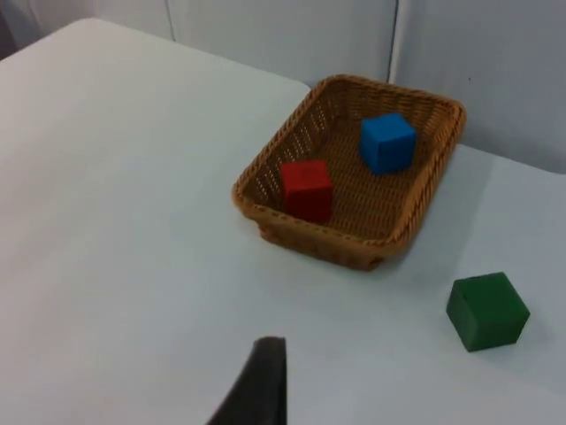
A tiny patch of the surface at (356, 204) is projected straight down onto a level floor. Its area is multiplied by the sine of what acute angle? 90°.
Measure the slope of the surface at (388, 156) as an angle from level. 89°.
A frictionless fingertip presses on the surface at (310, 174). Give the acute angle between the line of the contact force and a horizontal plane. 90°.
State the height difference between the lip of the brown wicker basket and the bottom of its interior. 56 millimeters.
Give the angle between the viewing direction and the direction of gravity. 46°.
